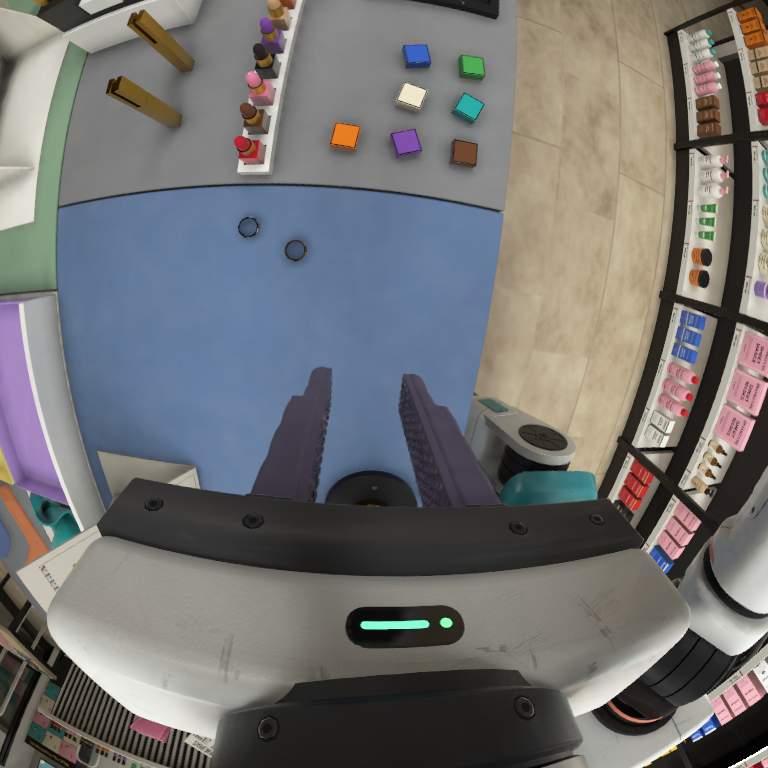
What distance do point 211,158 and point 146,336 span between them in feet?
0.77

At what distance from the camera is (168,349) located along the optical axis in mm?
392

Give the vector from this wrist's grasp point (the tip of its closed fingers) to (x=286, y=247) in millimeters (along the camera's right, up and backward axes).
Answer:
(-95, 151, -147)

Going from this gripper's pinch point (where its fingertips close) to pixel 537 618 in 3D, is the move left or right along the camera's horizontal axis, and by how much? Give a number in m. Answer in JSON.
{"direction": "right", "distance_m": 0.037}

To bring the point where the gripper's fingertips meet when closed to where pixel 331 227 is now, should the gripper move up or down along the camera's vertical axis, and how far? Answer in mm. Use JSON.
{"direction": "up", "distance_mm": 174}

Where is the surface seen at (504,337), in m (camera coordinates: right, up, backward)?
(0.465, 0.180, -1.310)

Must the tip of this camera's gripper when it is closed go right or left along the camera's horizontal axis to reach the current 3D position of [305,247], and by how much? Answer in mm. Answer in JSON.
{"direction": "left", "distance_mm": 74}

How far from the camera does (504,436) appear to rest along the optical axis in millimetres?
617

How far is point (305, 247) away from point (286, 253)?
0.02m

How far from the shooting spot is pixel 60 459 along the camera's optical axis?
0.37 meters

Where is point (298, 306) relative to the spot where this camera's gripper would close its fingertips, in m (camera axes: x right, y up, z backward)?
(-0.086, 0.091, -0.180)

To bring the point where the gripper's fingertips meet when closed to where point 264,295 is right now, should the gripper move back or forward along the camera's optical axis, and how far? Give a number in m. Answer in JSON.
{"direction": "forward", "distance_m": 0.172}

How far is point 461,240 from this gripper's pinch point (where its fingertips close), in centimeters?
25.4

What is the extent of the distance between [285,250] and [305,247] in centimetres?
2.2

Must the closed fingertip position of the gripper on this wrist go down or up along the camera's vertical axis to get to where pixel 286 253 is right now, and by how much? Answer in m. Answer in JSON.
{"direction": "up", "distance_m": 0.145}

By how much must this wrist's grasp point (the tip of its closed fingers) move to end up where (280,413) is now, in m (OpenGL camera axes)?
(-0.120, -0.034, -0.226)

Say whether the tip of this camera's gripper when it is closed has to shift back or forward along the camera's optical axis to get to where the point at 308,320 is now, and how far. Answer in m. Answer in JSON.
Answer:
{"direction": "forward", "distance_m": 0.187}

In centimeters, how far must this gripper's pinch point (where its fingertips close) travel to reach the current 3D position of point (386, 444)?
26.4

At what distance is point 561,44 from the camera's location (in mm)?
851

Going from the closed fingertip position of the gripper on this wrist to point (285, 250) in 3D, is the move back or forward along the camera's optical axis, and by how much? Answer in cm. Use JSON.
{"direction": "forward", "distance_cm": 14.8}
